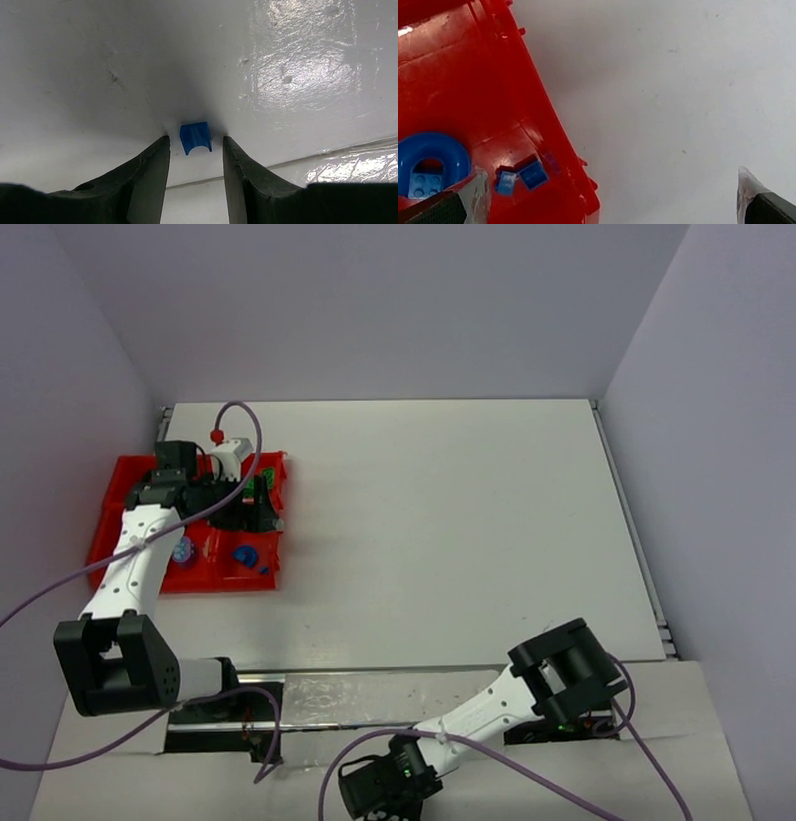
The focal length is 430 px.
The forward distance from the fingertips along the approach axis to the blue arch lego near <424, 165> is 0.06m.
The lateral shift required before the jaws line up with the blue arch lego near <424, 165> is 0.12m left.
